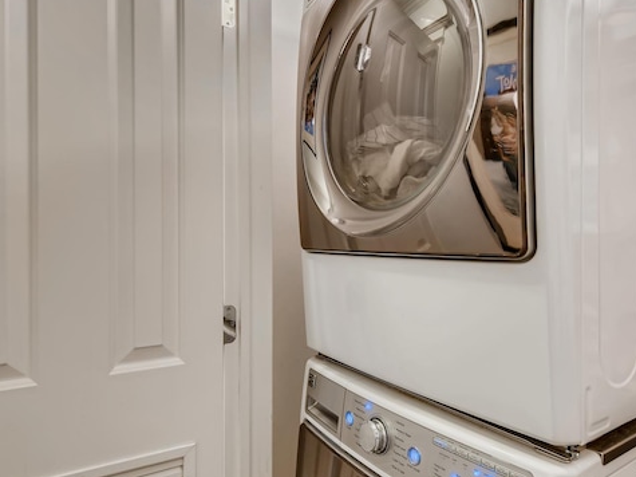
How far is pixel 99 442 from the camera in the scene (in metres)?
1.12

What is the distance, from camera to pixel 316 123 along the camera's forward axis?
43.0 inches

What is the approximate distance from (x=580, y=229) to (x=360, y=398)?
0.57m

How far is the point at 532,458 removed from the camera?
2.04 feet

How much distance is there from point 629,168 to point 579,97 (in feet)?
0.63

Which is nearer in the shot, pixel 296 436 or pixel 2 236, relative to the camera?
pixel 2 236

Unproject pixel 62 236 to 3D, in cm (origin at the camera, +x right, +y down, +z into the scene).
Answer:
(-61, 0, 108)

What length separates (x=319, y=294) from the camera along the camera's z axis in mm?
1111

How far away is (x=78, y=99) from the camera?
111 centimetres

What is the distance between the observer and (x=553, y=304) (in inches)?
23.1

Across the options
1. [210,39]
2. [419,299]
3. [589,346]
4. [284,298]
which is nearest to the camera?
[589,346]

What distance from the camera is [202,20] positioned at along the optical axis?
1284 mm

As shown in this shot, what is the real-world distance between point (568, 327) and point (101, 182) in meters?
1.07

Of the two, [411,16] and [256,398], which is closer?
[411,16]

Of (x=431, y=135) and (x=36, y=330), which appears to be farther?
(x=36, y=330)

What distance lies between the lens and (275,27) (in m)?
1.53

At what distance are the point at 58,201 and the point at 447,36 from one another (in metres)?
0.94

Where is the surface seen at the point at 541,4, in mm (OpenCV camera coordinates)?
(302, -315, 580)

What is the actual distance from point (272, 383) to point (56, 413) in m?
0.61

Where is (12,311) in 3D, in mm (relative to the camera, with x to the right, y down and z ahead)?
(-688, 166, 1031)

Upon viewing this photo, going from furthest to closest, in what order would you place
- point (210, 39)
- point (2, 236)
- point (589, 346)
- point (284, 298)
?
point (284, 298)
point (210, 39)
point (2, 236)
point (589, 346)

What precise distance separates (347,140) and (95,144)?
63 centimetres

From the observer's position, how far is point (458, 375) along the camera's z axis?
0.73 m
